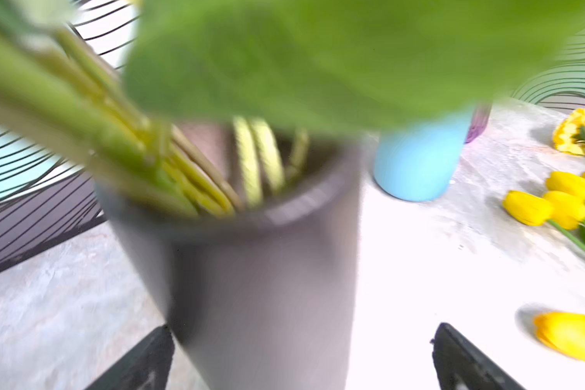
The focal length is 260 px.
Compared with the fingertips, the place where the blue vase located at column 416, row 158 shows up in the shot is higher.
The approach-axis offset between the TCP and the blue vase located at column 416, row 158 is 22.1 cm.
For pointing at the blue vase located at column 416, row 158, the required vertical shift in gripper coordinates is down.
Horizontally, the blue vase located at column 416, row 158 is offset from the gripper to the right.
